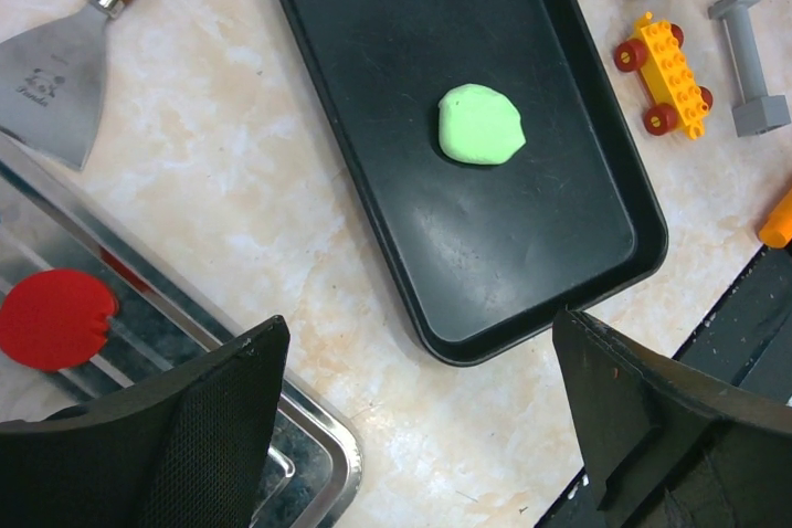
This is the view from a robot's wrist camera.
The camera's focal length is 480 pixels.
Input: Teleop check — nudging the hand 20 in forward, would it still be short of the lime-green dough? Reply YES or NO.
Output: NO
Input: How far forward of the tool tip is the black tray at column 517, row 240, along the tool axis (inches)? Reply in plain English.
Output: Ignoring sideways offset, the black tray is ahead of the fingertips along the gripper's axis by 7.3 in.
Input: For alignment with the black tray, what lateral step should the arm take (inches)? Reply in plain English.
Output: The lateral shift required before the jaws line up with the black tray is 2.8 in to the right.
Input: Relative to the gripper, is the lime-green dough on the left? Reply YES or NO.
Output: NO
